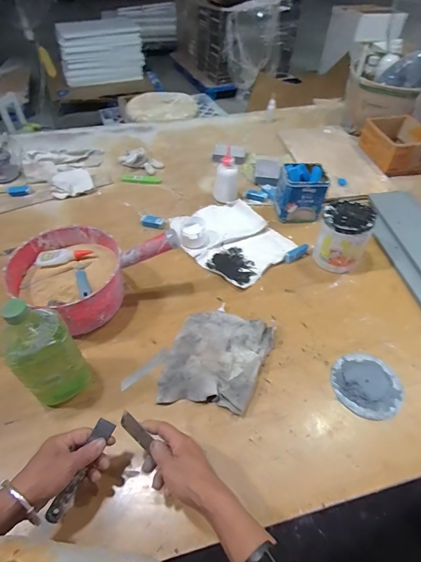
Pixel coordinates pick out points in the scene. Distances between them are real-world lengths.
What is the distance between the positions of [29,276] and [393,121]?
110.9cm

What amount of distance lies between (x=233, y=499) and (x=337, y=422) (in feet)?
0.773

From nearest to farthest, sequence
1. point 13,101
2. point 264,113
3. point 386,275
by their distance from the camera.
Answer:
point 386,275, point 264,113, point 13,101

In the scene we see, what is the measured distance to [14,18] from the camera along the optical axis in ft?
6.721

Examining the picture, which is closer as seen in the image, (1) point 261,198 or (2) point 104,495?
(2) point 104,495

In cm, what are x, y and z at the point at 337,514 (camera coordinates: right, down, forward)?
(41.3, 76.1, 110.8)

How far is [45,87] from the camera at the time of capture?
2310 millimetres

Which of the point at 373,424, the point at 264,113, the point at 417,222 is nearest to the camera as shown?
the point at 373,424

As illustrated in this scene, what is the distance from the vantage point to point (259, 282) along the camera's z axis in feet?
2.356

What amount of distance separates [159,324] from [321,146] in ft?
2.681

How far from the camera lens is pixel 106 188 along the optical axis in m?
0.933

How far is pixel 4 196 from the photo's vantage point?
0.892 meters

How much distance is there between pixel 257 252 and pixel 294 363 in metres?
0.275

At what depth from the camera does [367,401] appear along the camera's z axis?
0.549m

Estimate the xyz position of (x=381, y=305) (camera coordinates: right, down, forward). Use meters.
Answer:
(0.338, 0.049, 0.672)

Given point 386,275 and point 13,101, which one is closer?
point 386,275

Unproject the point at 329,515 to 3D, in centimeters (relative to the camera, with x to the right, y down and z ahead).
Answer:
(37.9, 74.9, 108.8)

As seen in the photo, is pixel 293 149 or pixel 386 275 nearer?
pixel 386 275

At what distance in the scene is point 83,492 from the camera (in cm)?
46.0

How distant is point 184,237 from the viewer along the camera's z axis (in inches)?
30.15

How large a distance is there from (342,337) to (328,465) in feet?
0.739

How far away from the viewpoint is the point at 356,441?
516mm

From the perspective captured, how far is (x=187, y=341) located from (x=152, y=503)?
0.821 feet
